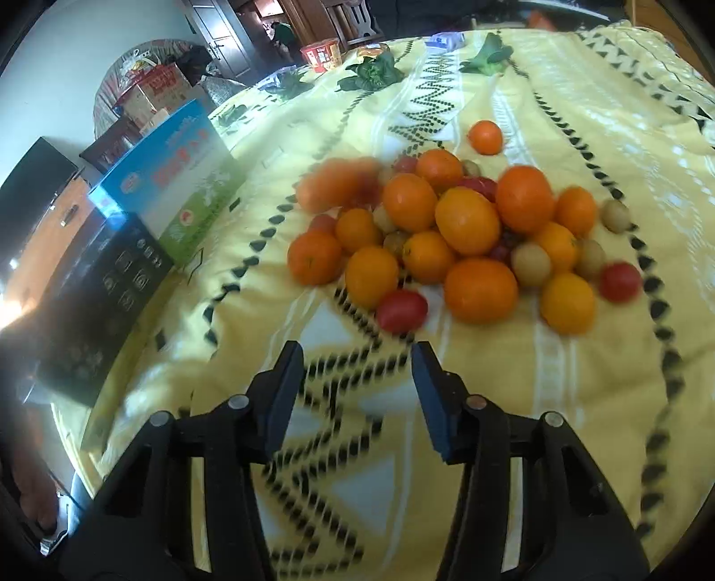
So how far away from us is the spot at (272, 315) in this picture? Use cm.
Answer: Around 19.1 centimeters
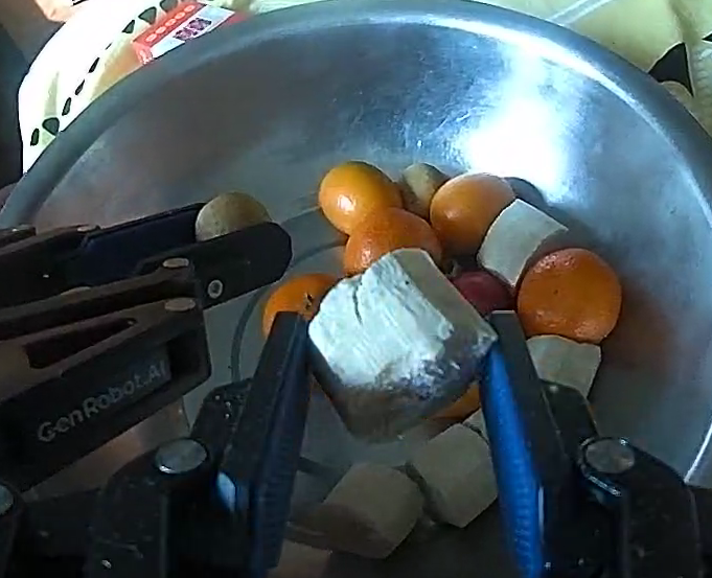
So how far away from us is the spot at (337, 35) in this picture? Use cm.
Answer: Around 28.3 centimeters
